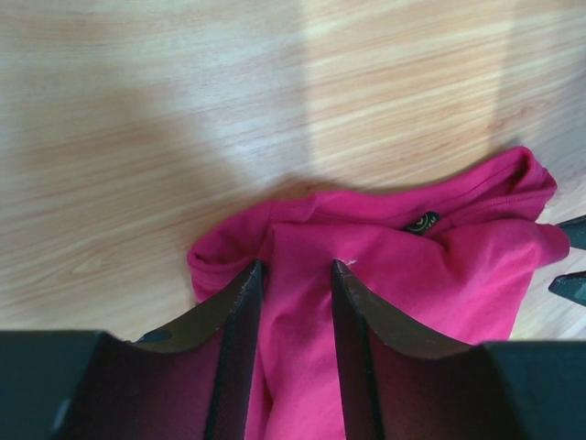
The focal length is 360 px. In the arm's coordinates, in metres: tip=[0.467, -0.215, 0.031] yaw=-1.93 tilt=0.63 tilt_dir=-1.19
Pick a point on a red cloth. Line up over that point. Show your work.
Red cloth: pixel (302, 302)
Where the gripper would land: (296, 271)
Offset right in the picture: about -0.002 m
Offset up in the picture: about -0.010 m
Picture right, in the arm's axes = (cos(yaw), sin(yaw)) = (cos(-1.93), sin(-1.93)) = (-0.352, -0.936)
Picture up, in the arm's axes = (-sin(yaw), cos(yaw)) = (0.936, -0.352)
Move = offset right * picture right + offset up * picture up = -0.002 * (-0.352, -0.936) + (-0.010) * (0.936, -0.352) = (-0.009, 0.005) m
Goal = tip + move = (0.467, -0.215) + (-0.009, 0.005) = (0.458, -0.210) m
Distance to move = sqrt((-0.009)^2 + 0.005^2) = 0.010 m
Lined up before moving (within 0.02 m)? 0.010 < 0.02, so yes
